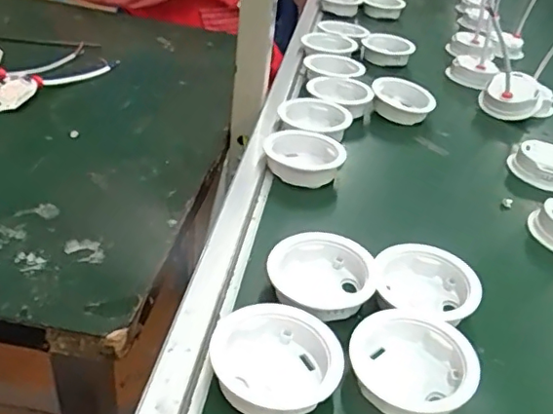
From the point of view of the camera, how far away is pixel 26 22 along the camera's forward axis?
804 millimetres

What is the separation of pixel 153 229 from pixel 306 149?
161 millimetres

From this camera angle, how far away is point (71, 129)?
1.862 feet

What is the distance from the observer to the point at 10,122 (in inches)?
22.63

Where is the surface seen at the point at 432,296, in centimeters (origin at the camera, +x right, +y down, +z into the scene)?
(11.3, 6.5, 40.1)

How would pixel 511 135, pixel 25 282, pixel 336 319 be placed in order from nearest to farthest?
1. pixel 336 319
2. pixel 25 282
3. pixel 511 135

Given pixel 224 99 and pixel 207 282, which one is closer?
pixel 207 282

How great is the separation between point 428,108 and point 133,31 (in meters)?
0.44

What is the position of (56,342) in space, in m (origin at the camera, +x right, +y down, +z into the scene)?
(-0.144, 0.089, 0.375)

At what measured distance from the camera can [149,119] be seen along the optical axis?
2.000 ft

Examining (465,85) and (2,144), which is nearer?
(2,144)

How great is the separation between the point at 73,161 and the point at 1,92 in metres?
0.14

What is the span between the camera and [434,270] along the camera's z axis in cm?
39.9

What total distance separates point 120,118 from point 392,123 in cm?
29.3

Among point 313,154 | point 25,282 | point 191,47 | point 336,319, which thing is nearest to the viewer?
point 336,319

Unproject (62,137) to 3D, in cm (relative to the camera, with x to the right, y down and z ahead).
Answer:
(-20.6, -6.7, 55.9)

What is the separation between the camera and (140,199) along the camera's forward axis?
0.50m

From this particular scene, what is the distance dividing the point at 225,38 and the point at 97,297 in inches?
21.79

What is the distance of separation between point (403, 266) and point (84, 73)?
46.3 centimetres

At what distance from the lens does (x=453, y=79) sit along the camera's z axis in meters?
0.74

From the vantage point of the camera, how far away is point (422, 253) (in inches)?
15.69

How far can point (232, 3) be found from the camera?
3.410 feet

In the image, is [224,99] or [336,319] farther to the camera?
[224,99]
